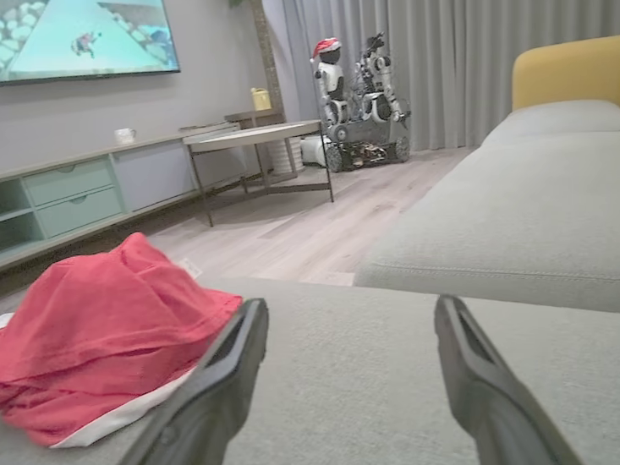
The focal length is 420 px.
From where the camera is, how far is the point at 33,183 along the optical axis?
1.970 meters

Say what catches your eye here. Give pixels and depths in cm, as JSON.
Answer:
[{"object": "wall television", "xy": [50, 6], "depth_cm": 225.3}]

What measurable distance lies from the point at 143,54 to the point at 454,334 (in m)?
3.005

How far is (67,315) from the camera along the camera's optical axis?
0.355m

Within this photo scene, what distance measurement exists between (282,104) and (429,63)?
1.270m

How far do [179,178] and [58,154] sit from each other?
62.1cm

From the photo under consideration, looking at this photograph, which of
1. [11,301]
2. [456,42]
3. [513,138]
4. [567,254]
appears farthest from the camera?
[456,42]

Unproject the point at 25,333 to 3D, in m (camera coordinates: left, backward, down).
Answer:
(0.245, -0.370, 0.088)

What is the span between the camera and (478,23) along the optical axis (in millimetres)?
3287

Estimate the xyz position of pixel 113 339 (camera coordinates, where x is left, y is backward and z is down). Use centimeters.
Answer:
(15.7, -34.0, 8.6)

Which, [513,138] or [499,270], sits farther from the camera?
[513,138]

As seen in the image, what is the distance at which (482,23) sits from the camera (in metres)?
3.274

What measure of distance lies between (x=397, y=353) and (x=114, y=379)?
0.231 meters

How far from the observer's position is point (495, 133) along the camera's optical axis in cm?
177.4

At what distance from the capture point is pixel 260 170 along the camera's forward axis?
3245mm

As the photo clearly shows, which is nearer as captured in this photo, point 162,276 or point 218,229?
point 162,276

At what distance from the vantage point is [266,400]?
0.312m

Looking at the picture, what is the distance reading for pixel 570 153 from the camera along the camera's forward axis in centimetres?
100.2
